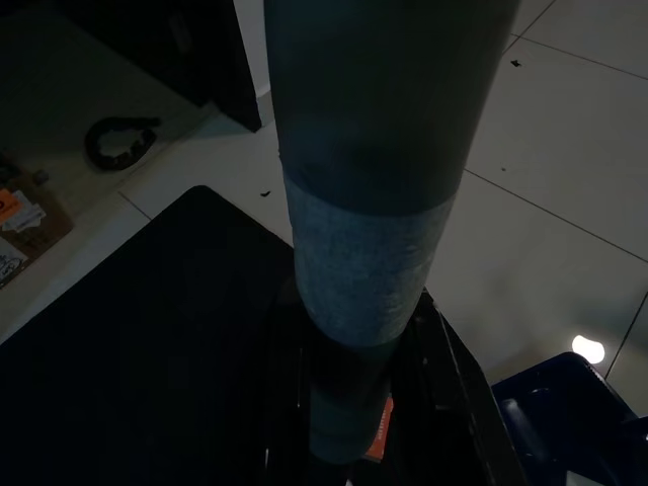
the point at (634, 68) camera range (meters) = 1.069
the point at (107, 228) depth value (meters) = 0.989
depth reading for the point at (259, 119) (meters) = 1.082
lens-to-point at (79, 196) distance (meters) = 1.045
sensor-to-point at (487, 227) distance (meters) = 0.892
